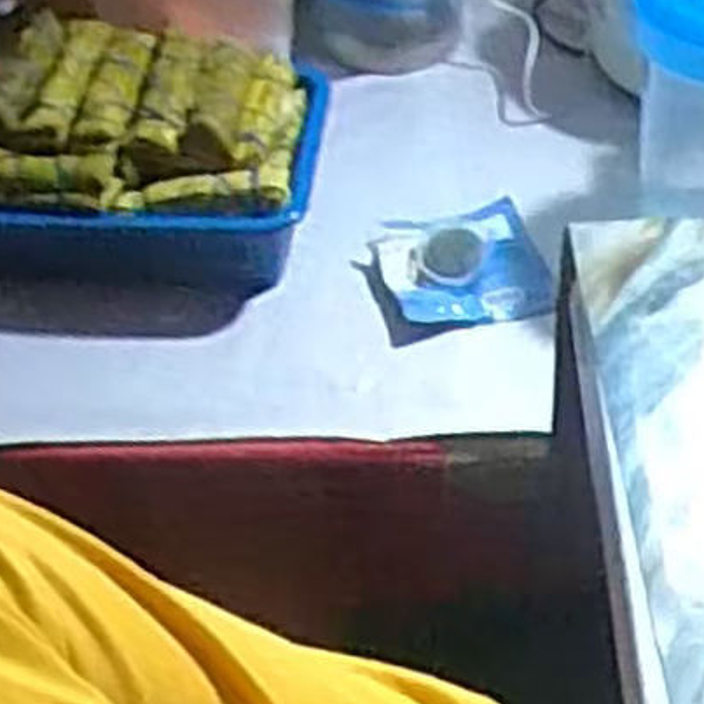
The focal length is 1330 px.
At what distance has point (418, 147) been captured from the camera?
121.5cm

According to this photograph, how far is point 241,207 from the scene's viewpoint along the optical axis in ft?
3.33

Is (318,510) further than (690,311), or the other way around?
(318,510)

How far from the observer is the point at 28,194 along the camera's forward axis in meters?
1.03

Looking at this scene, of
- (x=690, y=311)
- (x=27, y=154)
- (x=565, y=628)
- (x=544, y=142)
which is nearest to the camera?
(x=690, y=311)

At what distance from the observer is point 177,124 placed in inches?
40.70

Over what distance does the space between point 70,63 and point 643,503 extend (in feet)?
2.04

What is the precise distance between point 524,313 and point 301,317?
0.583ft

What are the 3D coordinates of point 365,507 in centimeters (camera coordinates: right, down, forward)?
(1.0, 11.4, 96.8)

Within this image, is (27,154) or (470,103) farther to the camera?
(470,103)

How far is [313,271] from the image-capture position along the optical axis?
1.11 m

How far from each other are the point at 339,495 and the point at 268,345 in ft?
0.47

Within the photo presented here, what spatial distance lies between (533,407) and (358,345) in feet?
0.49

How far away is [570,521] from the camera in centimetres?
93.5

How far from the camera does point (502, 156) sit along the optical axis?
120.7cm

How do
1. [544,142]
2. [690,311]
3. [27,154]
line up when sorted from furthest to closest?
[544,142] > [27,154] > [690,311]

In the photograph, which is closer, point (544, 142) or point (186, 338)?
point (186, 338)

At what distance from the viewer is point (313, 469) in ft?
3.20

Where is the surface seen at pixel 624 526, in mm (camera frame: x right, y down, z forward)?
(136, 87, 652)

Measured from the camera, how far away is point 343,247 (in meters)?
1.12

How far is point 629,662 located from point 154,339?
53.5cm

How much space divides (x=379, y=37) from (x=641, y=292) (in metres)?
0.59

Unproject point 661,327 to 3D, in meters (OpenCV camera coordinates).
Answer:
(0.178, -0.014, 0.754)
